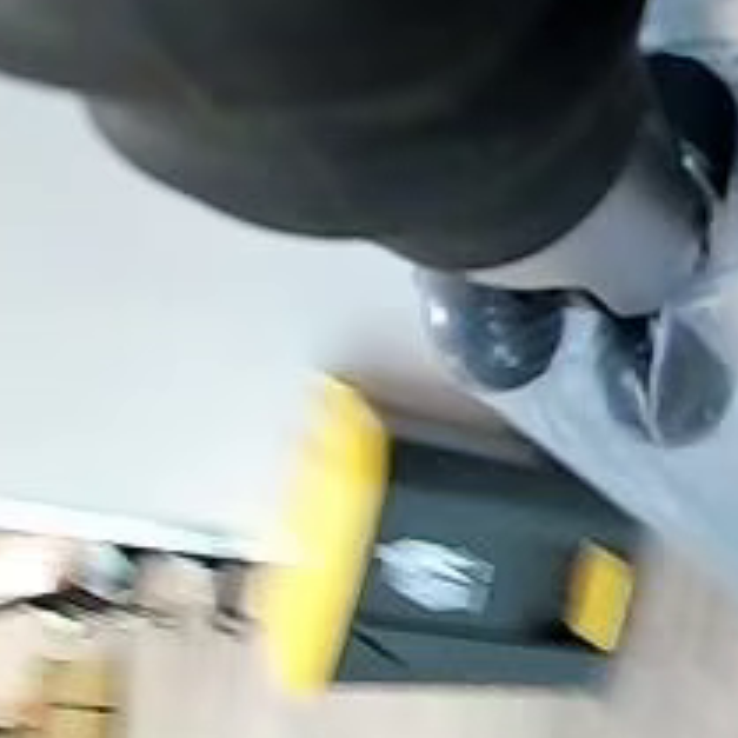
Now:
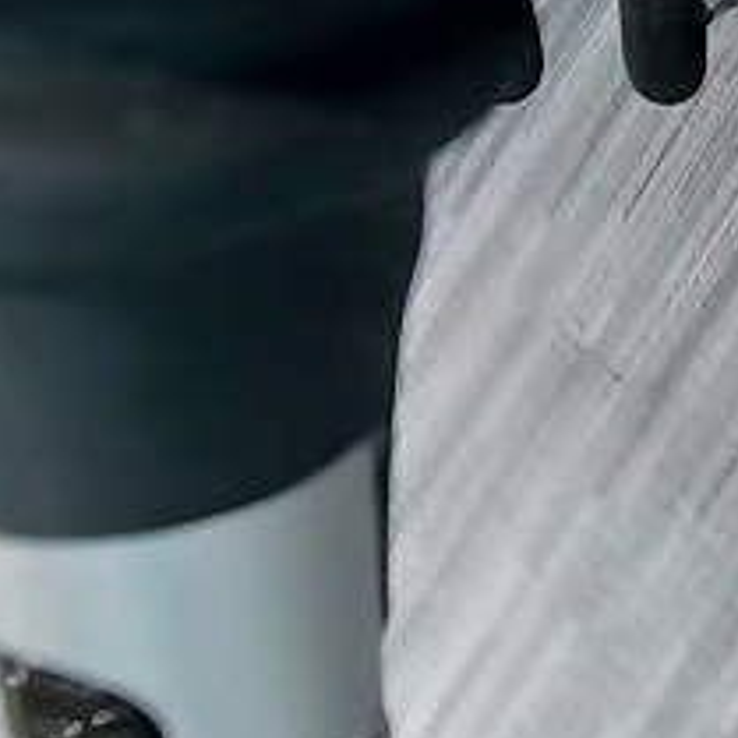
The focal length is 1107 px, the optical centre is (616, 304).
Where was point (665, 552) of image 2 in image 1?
out of view
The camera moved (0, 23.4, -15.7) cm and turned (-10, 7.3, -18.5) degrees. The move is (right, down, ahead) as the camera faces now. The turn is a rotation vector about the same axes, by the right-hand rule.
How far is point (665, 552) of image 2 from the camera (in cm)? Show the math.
Match in image 1: out of view, so can't triangulate
Depth by eye ~ 89.4 cm
